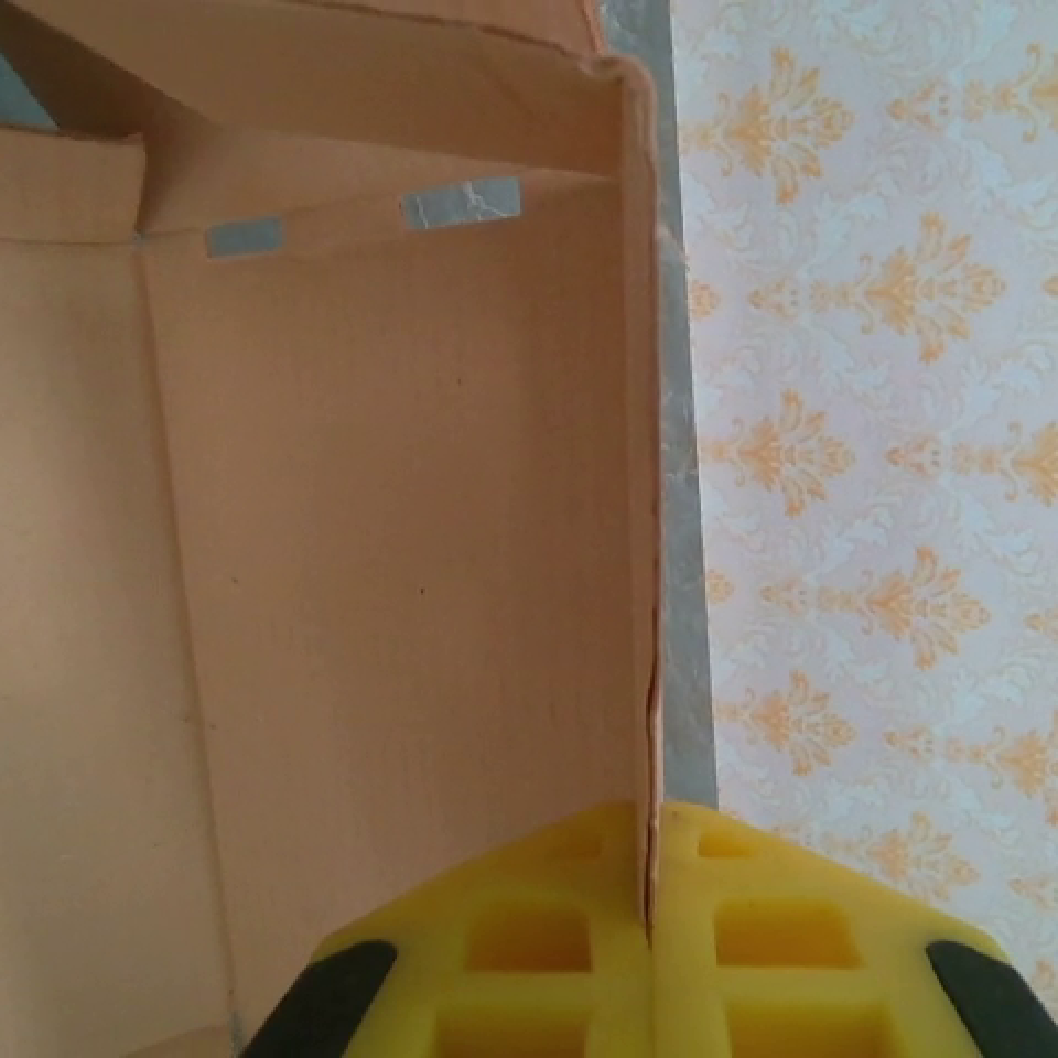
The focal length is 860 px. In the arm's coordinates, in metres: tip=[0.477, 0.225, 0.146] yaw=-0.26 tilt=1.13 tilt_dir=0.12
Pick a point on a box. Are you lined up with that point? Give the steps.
Box: at (303, 523)
Spot straight below the gripper: (13, 687)
Gap right in the picture ~ 0.030 m
Gap up in the picture ~ 0.029 m
Picture right, in the arm's axes = (cos(yaw), sin(yaw)) = (cos(-0.26), sin(-0.26)) = (0.966, -0.257)
Picture up, in the arm's axes = (-sin(yaw), cos(yaw)) = (0.257, 0.966)
Move = gap right * picture right + gap up * picture up = 0.030 * (0.966, -0.257) + 0.029 * (0.257, 0.966) = (0.036, 0.020) m
Goal = tip + move = (0.477, 0.225) + (0.036, 0.020) = (0.513, 0.245) m
Distance to move = sqrt(0.036**2 + 0.020**2) = 0.041 m
Lined up (within 0.02 m)? 0.041 >= 0.02, so no
